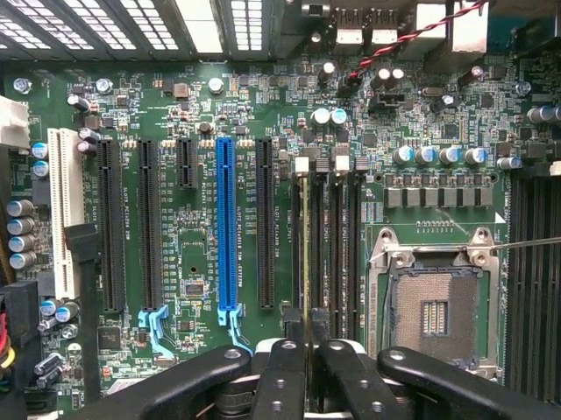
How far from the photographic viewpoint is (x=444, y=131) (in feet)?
0.630

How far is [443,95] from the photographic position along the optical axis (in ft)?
0.589

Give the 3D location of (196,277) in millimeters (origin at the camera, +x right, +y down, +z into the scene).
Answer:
(-46, 35, 191)

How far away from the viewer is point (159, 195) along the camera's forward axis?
0.187 m

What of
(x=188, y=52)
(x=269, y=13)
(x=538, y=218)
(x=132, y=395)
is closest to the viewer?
(x=132, y=395)

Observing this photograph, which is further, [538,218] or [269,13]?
[538,218]

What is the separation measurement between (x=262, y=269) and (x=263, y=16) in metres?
0.121

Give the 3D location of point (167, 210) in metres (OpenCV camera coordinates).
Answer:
(-0.061, -0.002, 0.188)

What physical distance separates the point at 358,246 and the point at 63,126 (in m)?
0.171

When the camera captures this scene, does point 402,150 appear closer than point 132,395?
No

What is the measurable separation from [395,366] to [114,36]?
0.571 ft

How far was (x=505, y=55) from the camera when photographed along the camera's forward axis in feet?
0.630

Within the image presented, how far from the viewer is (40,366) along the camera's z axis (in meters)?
0.178

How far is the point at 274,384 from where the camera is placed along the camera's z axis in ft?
0.275

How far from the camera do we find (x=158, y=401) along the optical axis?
0.254ft

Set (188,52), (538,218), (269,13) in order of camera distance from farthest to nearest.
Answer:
(538,218), (188,52), (269,13)

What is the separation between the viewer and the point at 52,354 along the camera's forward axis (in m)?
0.188

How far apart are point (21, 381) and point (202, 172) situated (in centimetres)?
13.9

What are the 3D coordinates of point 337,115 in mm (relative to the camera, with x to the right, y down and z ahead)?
(31, -52, 181)

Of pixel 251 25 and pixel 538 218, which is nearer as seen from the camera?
pixel 251 25

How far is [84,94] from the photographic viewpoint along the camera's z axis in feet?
0.598

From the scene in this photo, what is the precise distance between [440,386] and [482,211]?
14.0cm

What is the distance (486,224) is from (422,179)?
1.85 inches
